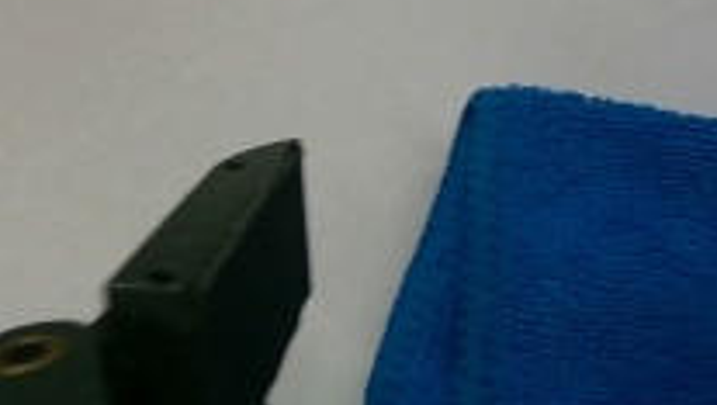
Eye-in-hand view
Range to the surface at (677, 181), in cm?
Looking through the camera, the surface at (677, 181) is about 13.4 centimetres away.
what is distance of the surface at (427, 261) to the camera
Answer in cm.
The surface at (427, 261) is at a depth of 14.0 centimetres.
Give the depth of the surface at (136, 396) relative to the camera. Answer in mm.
The estimated depth of the surface at (136, 396) from the camera is 73 millimetres.
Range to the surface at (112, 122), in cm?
The surface at (112, 122) lies at roughly 17.9 centimetres from the camera.
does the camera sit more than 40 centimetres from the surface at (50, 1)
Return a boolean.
false
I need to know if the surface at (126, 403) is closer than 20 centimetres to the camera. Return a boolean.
true
